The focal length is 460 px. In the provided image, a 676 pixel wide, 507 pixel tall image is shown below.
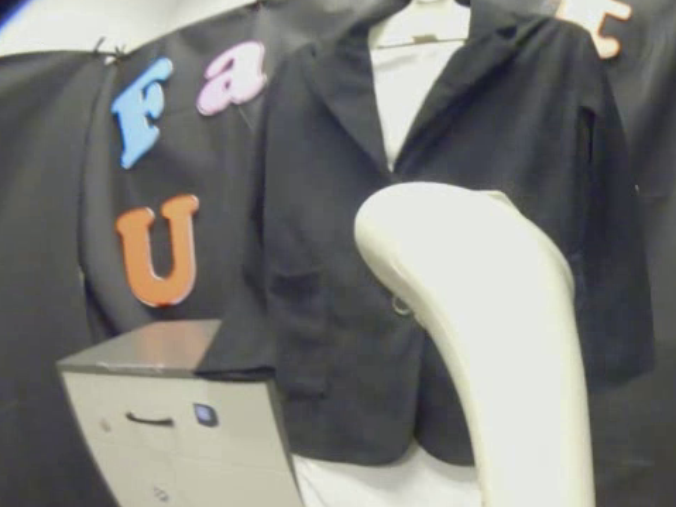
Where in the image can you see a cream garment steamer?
(510, 401)

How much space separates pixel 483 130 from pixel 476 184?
0.227ft

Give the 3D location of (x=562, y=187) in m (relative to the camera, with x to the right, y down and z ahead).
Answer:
(0.218, -0.084, 0.419)

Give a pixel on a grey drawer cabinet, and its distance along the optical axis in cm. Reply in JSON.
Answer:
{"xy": [199, 472], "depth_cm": 62.4}

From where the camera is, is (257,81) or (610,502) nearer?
(610,502)

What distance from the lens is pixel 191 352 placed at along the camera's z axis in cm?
69.3

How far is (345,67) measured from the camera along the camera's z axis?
51.4 centimetres

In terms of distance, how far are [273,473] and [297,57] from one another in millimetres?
629

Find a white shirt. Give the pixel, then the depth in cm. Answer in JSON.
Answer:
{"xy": [404, 89], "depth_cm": 49.8}

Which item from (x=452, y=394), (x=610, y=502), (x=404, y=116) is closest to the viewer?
(x=452, y=394)

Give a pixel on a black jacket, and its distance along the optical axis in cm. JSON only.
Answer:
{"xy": [508, 133], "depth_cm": 44.3}

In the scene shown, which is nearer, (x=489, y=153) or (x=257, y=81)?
(x=489, y=153)

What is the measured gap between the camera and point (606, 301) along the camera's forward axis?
16.49 inches

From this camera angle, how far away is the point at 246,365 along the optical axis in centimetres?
55.2

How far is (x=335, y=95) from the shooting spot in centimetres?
50.3

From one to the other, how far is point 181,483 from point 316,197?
558mm

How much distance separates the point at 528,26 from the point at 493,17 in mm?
45

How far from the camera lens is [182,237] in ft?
3.691

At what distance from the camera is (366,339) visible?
0.476 metres

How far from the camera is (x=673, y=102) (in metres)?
0.783

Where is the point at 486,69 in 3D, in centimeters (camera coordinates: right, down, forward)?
(13.3, -23.6, 44.7)
